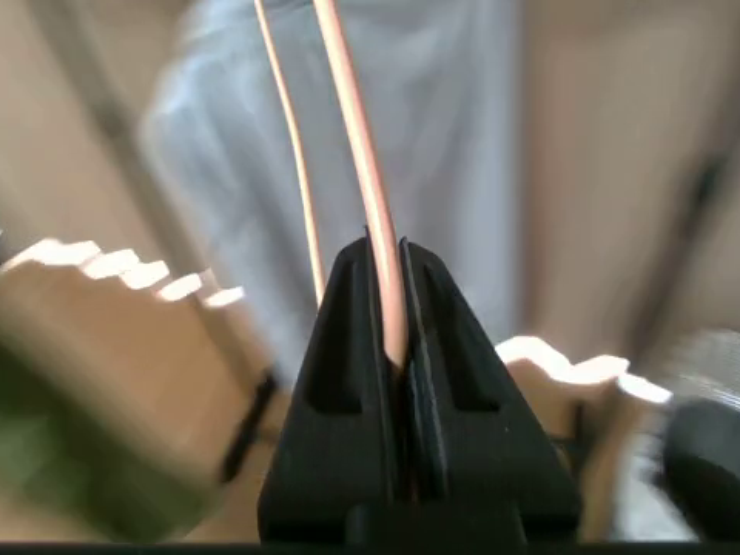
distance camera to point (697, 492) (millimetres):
935
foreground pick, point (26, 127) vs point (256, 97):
point (256, 97)
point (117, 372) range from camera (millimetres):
1475
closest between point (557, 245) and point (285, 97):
point (285, 97)
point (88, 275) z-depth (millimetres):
1730
